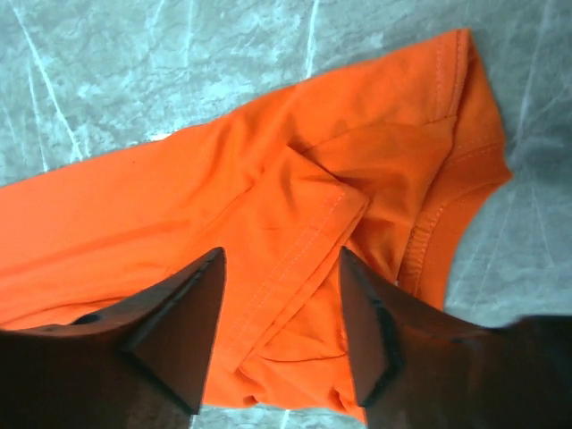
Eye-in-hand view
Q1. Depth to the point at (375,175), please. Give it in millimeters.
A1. 195 mm.

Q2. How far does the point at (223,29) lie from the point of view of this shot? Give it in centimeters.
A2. 20.5 cm.

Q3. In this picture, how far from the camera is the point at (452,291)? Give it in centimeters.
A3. 21.5 cm.

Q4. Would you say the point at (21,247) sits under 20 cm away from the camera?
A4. No.

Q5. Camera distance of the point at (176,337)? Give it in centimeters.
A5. 9.1 cm.

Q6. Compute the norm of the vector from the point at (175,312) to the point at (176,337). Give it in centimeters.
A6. 0.7 cm.

